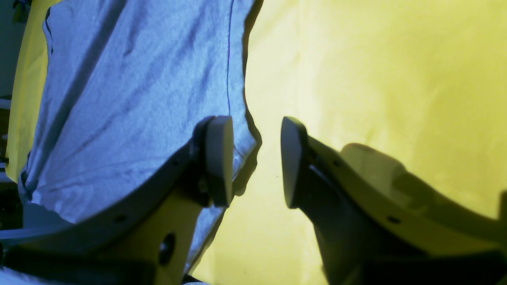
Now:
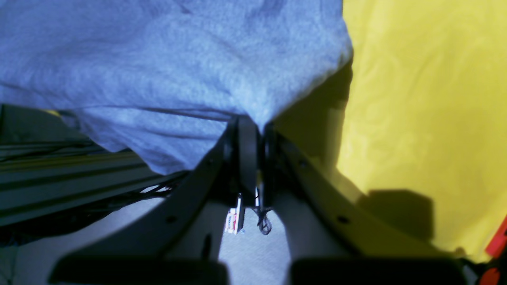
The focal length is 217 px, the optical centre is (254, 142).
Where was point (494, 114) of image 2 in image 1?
[492, 189]
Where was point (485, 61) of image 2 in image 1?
[450, 118]
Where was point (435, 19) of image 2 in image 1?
[369, 83]
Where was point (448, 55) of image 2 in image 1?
[398, 119]
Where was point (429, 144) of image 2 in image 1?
hidden
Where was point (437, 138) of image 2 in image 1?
hidden
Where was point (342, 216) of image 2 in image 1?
on the gripper
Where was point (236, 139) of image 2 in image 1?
on the gripper
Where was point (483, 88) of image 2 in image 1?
[461, 153]
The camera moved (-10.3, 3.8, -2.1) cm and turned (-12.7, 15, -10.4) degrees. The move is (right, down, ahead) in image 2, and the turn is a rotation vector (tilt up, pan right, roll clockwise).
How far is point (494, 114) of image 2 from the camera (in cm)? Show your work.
Same point in image 1: (492, 189)
Lens distortion: too large to triangulate
Estimated depth ≈ 17.2 cm
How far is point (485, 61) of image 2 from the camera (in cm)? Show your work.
Same point in image 1: (450, 118)
Lens distortion: too large to triangulate
Estimated depth ≈ 17.3 cm
